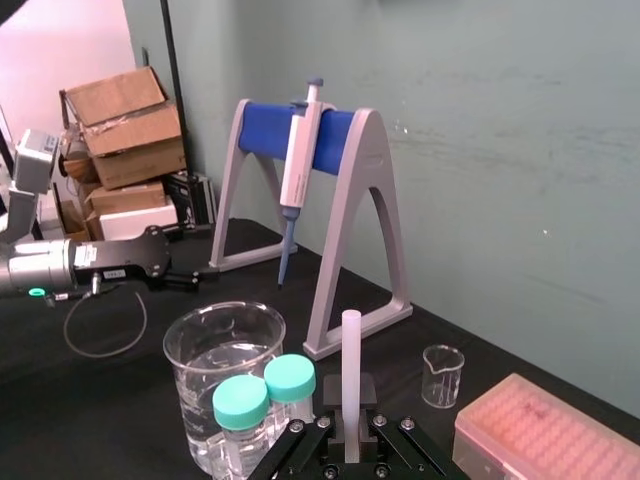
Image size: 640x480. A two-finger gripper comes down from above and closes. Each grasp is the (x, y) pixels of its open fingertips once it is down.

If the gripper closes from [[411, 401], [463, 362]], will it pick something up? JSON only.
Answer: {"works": true}

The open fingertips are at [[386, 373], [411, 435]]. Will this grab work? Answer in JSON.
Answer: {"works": false, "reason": "misses"}

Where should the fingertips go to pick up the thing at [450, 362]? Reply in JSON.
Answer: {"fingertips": [[409, 374], [471, 388]]}

